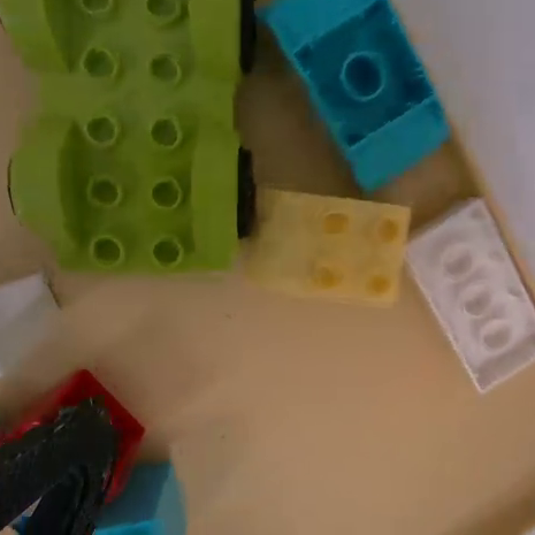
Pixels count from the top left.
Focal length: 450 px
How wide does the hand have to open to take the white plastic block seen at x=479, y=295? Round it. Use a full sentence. The white plastic block seen at x=479, y=295 measures 3cm across.
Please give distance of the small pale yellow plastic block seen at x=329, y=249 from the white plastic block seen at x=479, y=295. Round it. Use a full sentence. The small pale yellow plastic block seen at x=329, y=249 and the white plastic block seen at x=479, y=295 are 6cm apart.
